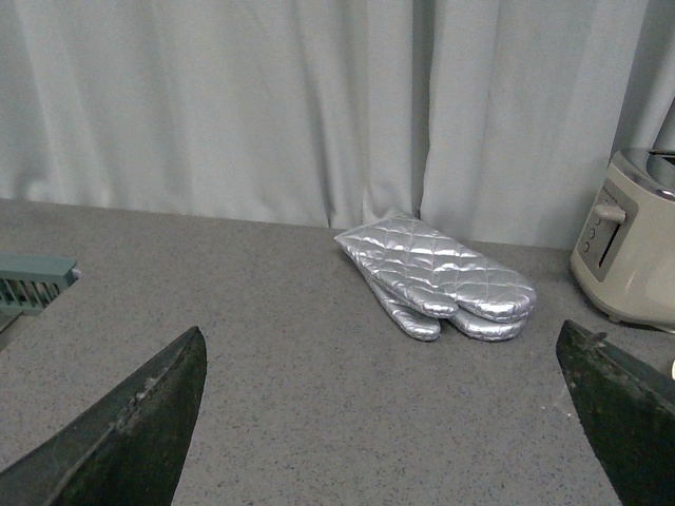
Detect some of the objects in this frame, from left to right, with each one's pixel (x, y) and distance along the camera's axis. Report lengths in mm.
1. green plastic crate: [27, 284]; 605 mm
2. silver oven mitt: [418, 326]; 499 mm
3. silver oven mitt: [434, 273]; 568 mm
4. white curtain: [493, 120]; 598 mm
5. beige toaster: [622, 258]; 497 mm

